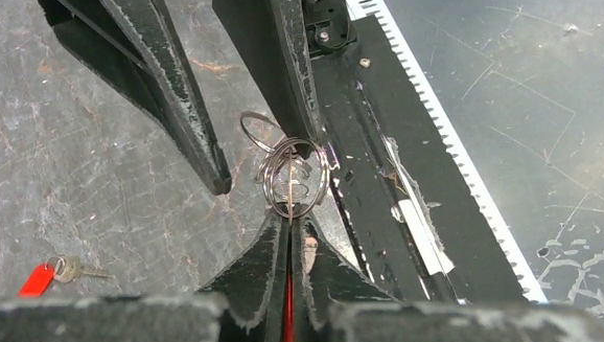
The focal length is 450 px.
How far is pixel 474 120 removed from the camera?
0.439 metres

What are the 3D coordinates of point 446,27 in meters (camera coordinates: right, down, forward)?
(0.158, -0.157, 0.491)

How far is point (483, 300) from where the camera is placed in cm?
36.7

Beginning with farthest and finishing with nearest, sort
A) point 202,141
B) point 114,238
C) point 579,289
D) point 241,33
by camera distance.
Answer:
point 114,238 → point 579,289 → point 241,33 → point 202,141

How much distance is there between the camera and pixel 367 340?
0.032 metres

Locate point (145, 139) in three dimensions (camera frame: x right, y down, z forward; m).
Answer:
(-0.161, -0.032, 0.462)

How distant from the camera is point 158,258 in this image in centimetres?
40.7

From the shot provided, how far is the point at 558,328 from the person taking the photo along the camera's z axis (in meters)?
0.033

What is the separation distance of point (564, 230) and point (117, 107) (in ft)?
1.476

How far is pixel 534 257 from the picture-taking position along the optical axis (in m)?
0.379

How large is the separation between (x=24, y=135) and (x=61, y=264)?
0.160 meters

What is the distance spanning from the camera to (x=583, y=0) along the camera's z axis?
0.491 metres

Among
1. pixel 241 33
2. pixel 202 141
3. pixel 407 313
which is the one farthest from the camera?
pixel 241 33

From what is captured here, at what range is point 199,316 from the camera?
0.034m

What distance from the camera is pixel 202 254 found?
0.405 metres

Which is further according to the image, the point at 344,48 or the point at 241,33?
the point at 344,48

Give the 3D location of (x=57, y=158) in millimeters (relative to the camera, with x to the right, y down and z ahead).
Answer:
(-252, -13, 461)

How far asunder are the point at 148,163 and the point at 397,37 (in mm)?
295

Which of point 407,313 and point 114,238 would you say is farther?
point 114,238

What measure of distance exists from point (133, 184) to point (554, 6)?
48.5 centimetres

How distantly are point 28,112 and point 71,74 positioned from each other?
0.062 m

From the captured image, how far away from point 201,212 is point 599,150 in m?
0.372

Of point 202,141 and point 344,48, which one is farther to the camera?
point 344,48
